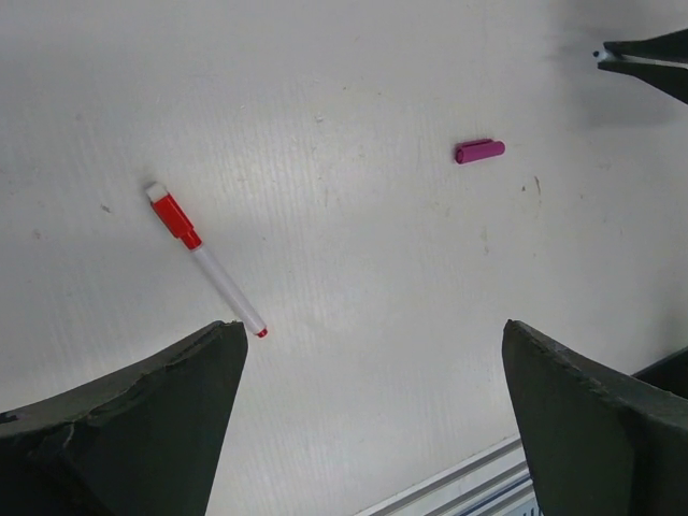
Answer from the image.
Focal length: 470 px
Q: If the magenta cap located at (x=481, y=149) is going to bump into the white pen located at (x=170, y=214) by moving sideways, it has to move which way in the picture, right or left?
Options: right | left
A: left
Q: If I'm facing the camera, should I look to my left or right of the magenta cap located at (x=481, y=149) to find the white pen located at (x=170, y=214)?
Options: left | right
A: right
